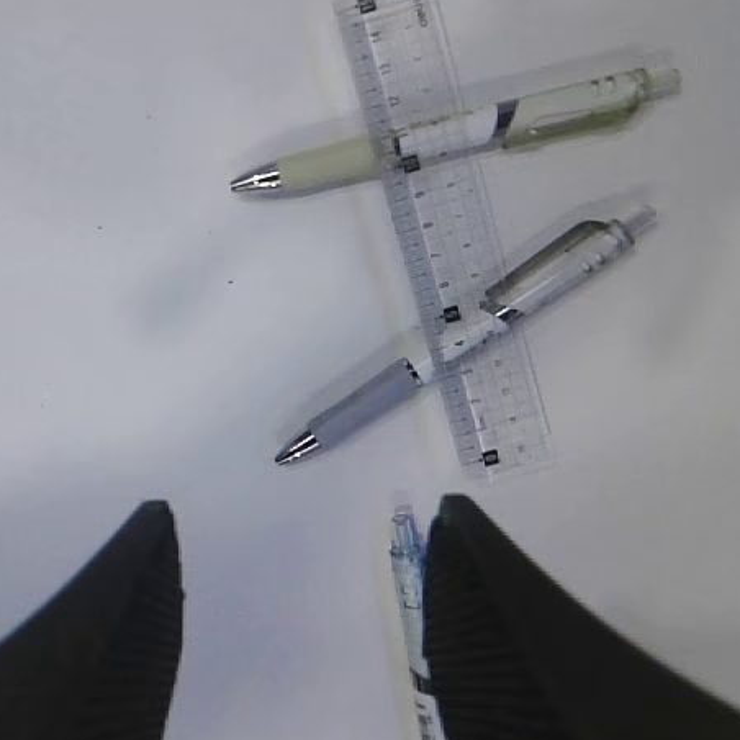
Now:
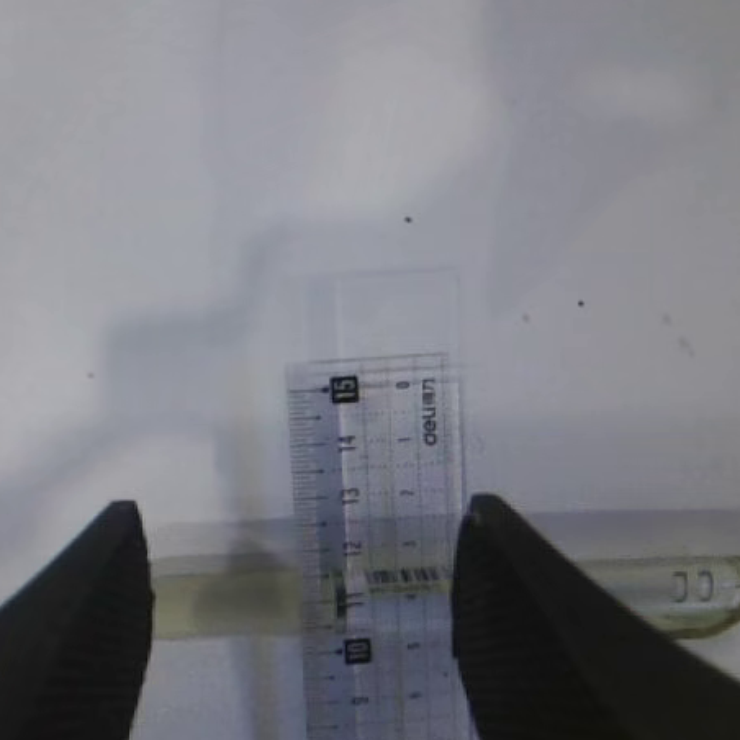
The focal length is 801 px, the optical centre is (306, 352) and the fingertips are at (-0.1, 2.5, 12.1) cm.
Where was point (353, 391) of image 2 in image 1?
[372, 4]
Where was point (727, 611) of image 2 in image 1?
[627, 100]
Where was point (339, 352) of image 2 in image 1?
out of view
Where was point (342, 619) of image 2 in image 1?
[399, 152]
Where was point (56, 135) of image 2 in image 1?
out of view
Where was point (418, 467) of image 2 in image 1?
[420, 41]
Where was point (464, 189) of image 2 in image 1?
out of view
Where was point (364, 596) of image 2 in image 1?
[407, 126]
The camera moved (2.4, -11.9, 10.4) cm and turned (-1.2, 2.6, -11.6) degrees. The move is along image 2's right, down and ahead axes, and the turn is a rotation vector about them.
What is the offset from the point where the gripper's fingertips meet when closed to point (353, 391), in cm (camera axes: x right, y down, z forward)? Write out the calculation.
Same point in image 1: (372, 4)
Lens distortion: small
Corrected for the turn = (372, 4) rotated by (1.2, -2.6, 11.6) degrees = (407, 3)
Disparity in y = 3 - 391 = -388 px
Pixels from centre = 3 - 352 = -349 px
Depth = (focal length * move down - pixels from centre * move ahead) / disparity = (801 * (-11.9) - (-349) * 10.4) / (-388) = (-9531.9 - (-3629.6)) / (-388) = -5902.3 / (-388) = 15.2 cm
Right of the camera = (x - centre x) * depth / focal length = (353 - 306) * 15.2 / 801 = 0.9 cm
Down from the camera = (y - centre y) * depth / focal length = (391 - 352) * 15.2 / 801 = 0.7 cm
Offset = (right, down, depth) - fingertips = (0.9, 0.7, 15.2) - (-0.1, 2.5, 12.1) = (1.0, -1.8, 3.1) cm
Between the fingers? no
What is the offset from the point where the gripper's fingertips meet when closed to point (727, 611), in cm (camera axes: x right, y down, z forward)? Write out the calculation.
Same point in image 1: (627, 100)
Lens distortion: small
Corrected for the turn = (627, 100) rotated by (1.2, -2.6, 11.6) degrees = (632, 152)
Disparity in y = 152 - 611 = -459 px
Pixels from centre = 152 - 352 = -200 px
Depth = (focal length * move down - pixels from centre * move ahead) / disparity = (801 * (-11.9) - (-200) * 10.4) / (-459) = (-9531.9 - (-2080)) / (-459) = -7451.9 / (-459) = 16.2 cm
Right of the camera = (x - centre x) * depth / focal length = (727 - 306) * 16.2 / 801 = 8.5 cm
Down from the camera = (y - centre y) * depth / focal length = (611 - 352) * 16.2 / 801 = 5.2 cm
Offset = (right, down, depth) - fingertips = (8.5, 5.2, 16.2) - (-0.1, 2.5, 12.1) = (8.6, 2.7, 4.1) cm
Between the fingers? no
